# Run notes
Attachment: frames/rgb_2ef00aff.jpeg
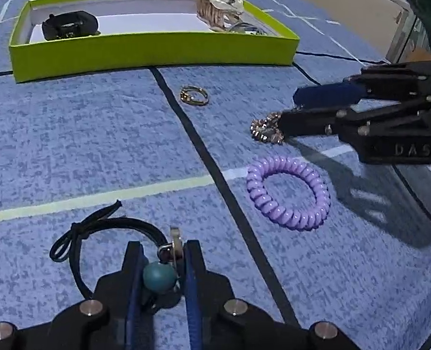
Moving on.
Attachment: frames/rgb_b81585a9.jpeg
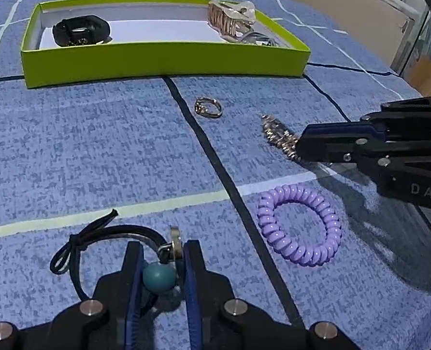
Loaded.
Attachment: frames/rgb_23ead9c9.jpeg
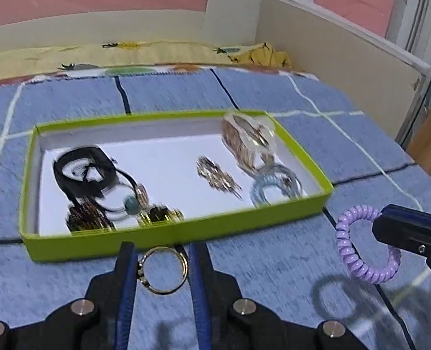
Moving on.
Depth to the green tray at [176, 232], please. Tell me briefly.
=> Around 8.7in.
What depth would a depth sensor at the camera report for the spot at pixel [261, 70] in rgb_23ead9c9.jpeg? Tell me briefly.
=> Its depth is about 22.5in.
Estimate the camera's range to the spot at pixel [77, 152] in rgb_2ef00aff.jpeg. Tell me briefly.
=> Looks like 6.3in.
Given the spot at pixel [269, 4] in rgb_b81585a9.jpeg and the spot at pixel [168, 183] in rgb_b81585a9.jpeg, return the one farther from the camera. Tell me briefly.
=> The spot at pixel [269, 4] in rgb_b81585a9.jpeg is deeper.
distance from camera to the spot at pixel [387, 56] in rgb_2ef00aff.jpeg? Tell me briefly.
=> It's 32.3in away.
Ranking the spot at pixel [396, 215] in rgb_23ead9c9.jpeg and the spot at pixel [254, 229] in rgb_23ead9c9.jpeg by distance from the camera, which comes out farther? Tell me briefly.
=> the spot at pixel [254, 229] in rgb_23ead9c9.jpeg
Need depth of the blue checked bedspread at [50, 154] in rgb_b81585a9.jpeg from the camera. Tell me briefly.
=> Approximately 6.2in.
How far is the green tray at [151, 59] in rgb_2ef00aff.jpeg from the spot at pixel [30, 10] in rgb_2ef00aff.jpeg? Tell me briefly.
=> My estimate is 7.3in.
